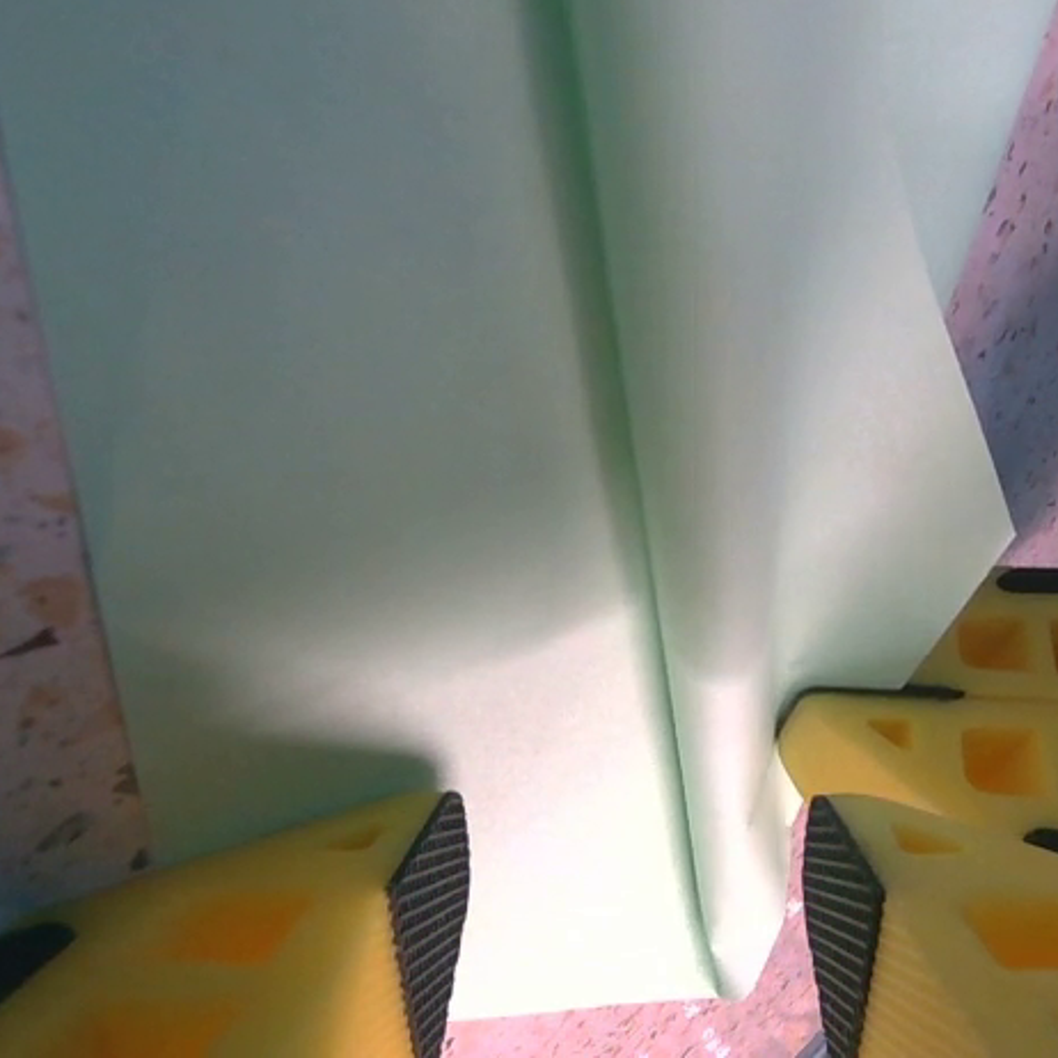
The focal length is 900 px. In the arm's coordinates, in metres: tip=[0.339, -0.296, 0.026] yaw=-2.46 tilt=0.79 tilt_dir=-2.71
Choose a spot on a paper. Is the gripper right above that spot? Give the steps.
Paper: pixel (317, 188)
Going straight down, the gripper lands at: (538, 747)
Gap right in the picture ~ -0.013 m
Gap up in the picture ~ 0.067 m
Picture right, in the arm's axes = (cos(yaw), sin(yaw)) = (cos(-2.46), sin(-2.46)) = (-0.777, -0.630)
Picture up, in the arm's axes = (-sin(yaw), cos(yaw)) = (0.630, -0.777)
Move = gap right * picture right + gap up * picture up = -0.013 * (-0.777, -0.630) + 0.067 * (0.630, -0.777) = (0.052, -0.044) m
New position = tip + move = (0.339, -0.296) + (0.052, -0.044) = (0.391, -0.340) m
Distance to move = sqrt(0.052**2 + (-0.044)**2) = 0.068 m
Lined up (within 0.02 m)? 0.068 >= 0.02, so no
